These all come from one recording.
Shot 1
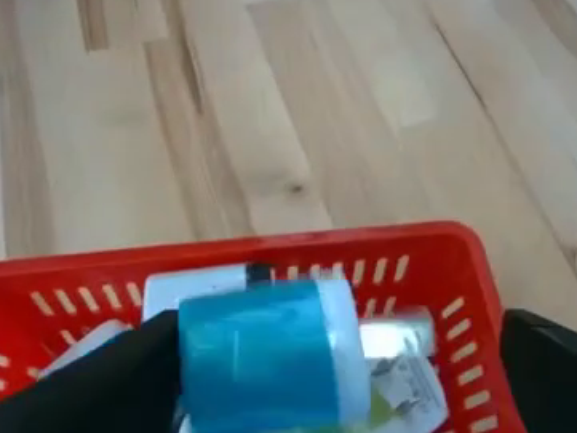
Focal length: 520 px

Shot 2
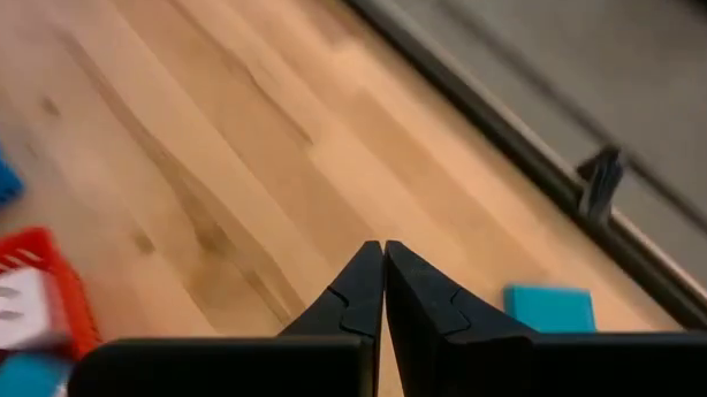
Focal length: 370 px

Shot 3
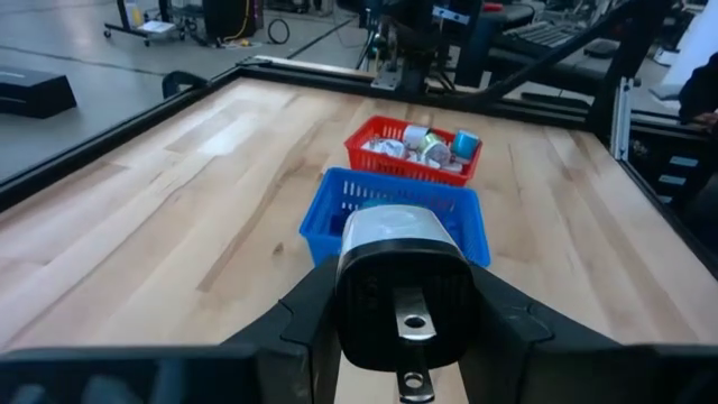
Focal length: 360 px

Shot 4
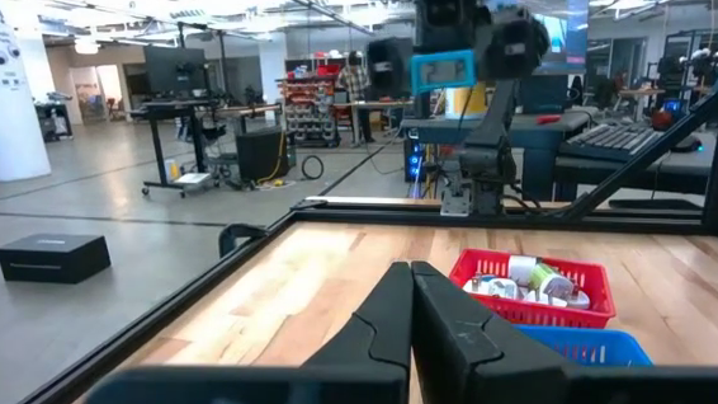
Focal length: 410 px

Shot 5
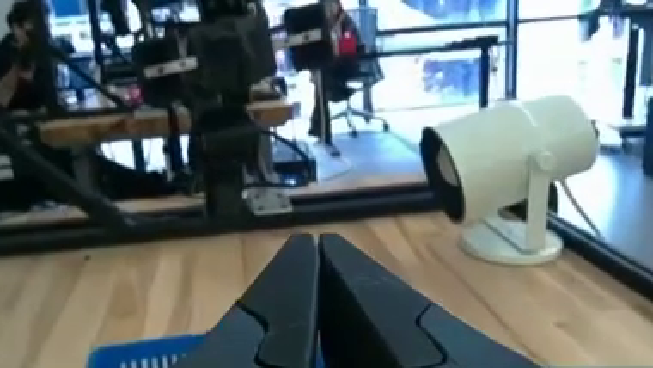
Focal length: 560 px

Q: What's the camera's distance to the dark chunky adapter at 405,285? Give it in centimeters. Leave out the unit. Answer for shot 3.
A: 7.9
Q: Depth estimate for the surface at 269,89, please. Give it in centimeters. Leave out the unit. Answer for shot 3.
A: 71.6
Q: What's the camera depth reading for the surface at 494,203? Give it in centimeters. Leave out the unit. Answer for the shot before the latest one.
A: 72.5
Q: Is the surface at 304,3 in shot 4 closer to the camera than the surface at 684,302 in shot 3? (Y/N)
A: N
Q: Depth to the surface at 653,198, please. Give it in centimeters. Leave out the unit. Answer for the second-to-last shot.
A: 78.6
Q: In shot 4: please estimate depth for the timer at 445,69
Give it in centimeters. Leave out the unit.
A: 40.7
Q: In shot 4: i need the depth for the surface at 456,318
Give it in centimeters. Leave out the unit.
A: 7.2
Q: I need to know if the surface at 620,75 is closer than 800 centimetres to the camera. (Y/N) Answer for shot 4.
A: Y
